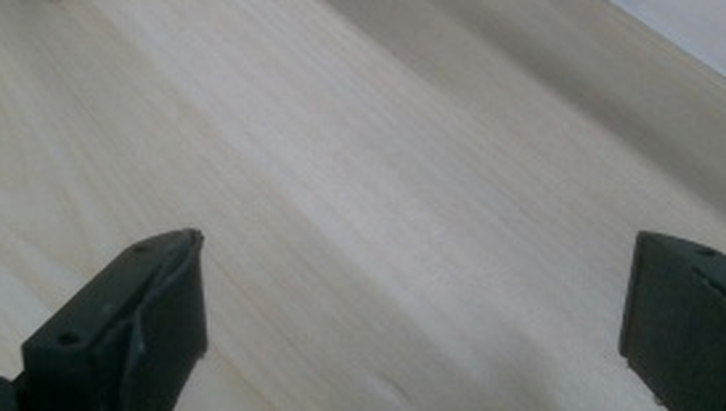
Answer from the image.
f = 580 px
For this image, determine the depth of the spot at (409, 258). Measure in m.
0.136m
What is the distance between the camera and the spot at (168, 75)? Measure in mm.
157mm
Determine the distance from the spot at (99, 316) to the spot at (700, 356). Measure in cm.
7.8cm
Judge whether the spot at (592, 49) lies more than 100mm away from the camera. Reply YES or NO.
YES
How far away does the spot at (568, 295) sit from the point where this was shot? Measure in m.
0.133m
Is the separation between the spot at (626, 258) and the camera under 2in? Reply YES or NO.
NO
